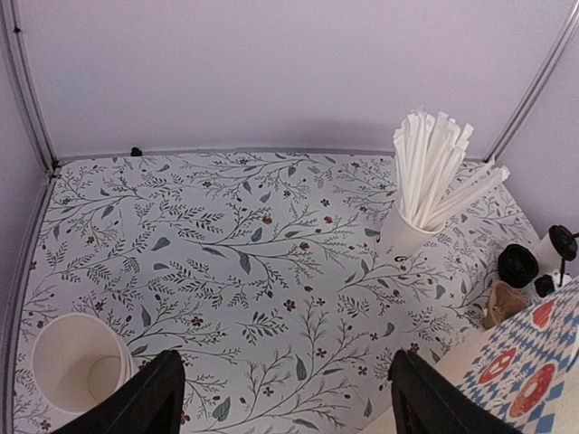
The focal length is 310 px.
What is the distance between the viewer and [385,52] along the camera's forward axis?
517mm

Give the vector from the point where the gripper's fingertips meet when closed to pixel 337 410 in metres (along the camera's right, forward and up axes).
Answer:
(0.063, 0.233, -0.194)

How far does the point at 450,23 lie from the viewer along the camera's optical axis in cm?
47.7

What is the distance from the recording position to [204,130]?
576mm

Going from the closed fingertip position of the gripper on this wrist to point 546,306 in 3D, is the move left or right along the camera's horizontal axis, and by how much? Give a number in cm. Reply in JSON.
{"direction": "right", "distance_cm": 27.0}

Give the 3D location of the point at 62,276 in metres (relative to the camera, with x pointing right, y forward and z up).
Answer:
(-0.325, 0.361, -0.092)

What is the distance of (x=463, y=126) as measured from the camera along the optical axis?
71.4 centimetres

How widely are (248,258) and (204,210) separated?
11.2 cm

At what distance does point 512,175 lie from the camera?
762 millimetres

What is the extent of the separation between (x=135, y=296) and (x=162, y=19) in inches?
16.30

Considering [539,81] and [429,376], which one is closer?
[429,376]

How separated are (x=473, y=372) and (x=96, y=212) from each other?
574 millimetres

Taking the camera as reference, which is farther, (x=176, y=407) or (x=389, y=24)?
(x=389, y=24)

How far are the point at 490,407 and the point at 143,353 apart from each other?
1.223 ft

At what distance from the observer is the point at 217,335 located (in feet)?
1.199

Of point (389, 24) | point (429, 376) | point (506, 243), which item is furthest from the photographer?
point (506, 243)

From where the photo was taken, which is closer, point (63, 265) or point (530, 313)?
point (530, 313)

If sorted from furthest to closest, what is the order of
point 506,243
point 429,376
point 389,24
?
point 506,243
point 389,24
point 429,376

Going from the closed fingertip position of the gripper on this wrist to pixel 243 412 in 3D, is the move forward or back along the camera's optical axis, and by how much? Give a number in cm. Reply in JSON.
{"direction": "forward", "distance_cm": 21.4}

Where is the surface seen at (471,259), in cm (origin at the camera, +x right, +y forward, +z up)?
(36.7, 53.3, -9.2)

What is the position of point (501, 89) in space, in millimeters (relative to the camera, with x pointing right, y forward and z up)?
(565, 632, 323)

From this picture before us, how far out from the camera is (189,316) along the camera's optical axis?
374 millimetres

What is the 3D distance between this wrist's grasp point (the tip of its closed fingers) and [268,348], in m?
0.300

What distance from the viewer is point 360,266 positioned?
477 millimetres

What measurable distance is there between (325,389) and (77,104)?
611 millimetres

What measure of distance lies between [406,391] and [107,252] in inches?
17.51

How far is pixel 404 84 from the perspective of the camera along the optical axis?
58.3 centimetres
